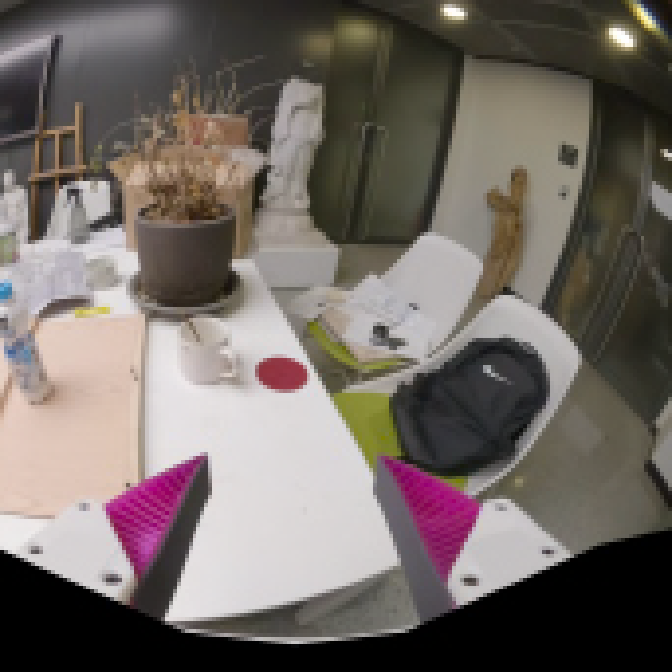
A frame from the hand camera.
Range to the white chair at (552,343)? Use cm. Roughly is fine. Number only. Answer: 85
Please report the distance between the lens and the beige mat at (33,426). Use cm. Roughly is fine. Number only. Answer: 35
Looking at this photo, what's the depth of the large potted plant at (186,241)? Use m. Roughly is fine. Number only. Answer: 0.59
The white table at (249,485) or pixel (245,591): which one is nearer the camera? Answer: pixel (245,591)
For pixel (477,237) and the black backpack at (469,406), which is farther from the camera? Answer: pixel (477,237)
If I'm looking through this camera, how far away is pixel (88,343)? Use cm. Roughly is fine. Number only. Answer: 54
